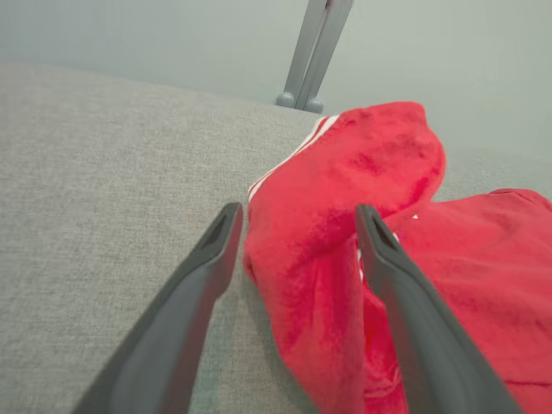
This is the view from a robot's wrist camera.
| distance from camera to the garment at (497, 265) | 5.9 in |
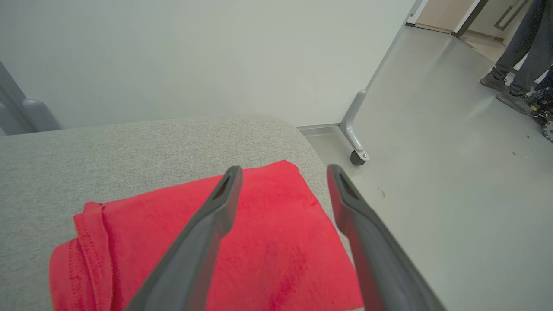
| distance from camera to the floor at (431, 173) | 37.4 in |
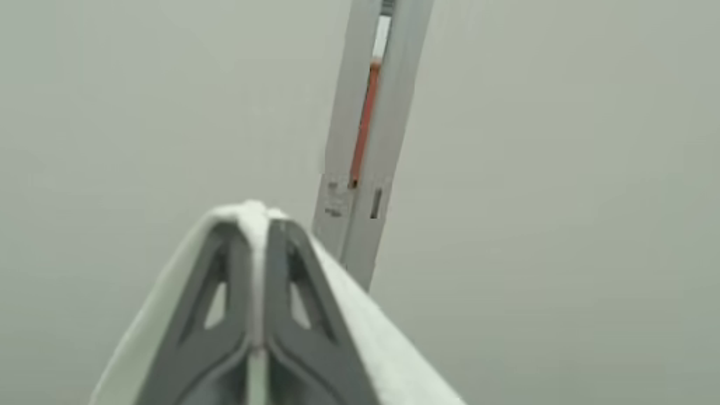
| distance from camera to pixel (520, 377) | 34.4 in |
